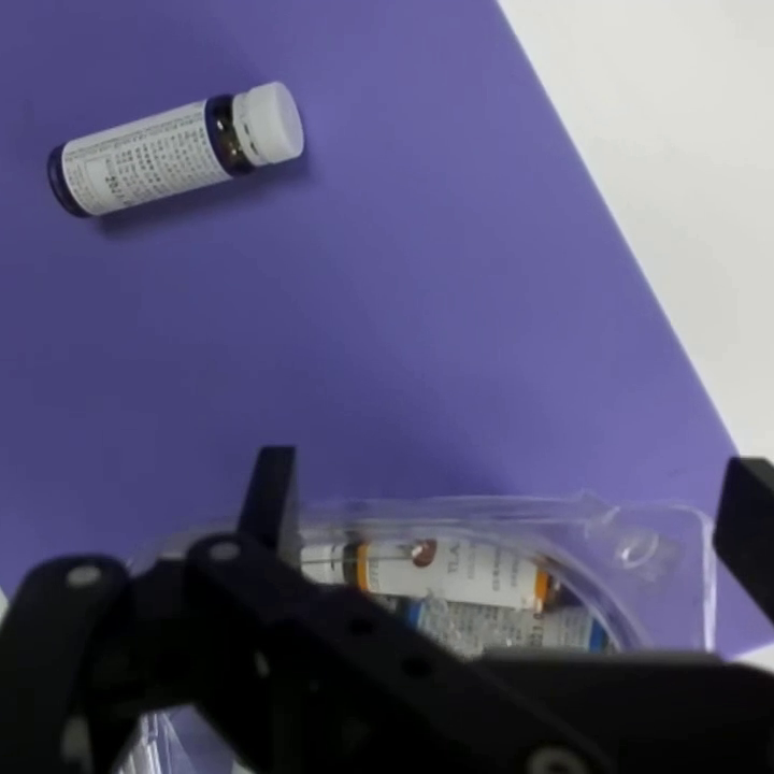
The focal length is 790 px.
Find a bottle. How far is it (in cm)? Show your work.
Pixel: (196, 146)
Edge pixels: (52, 188), (298, 115)
Apparent size = √((298 − 52)² + (188 − 115)²) = 257 px
True size ≈ 8.1 cm
Depth = focal length × true size ÷ apparent size = 790 × 8.1 ÷ 257 = 24.9 cm
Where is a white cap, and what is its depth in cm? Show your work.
Pixel: (262, 109)
Edge pixels: (256, 87), (280, 161)
Apparent size = √((280 − 256)² + (161 − 87)²) = 78 px
True size ≈ 2.2 cm
Depth = focal length × true size ÷ apparent size = 790 × 2.2 ÷ 78 = 22.3 cm
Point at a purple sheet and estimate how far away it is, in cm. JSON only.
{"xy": [377, 307], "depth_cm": 25.3}
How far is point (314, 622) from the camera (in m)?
0.09
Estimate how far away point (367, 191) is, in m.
0.25
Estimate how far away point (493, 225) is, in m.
0.24
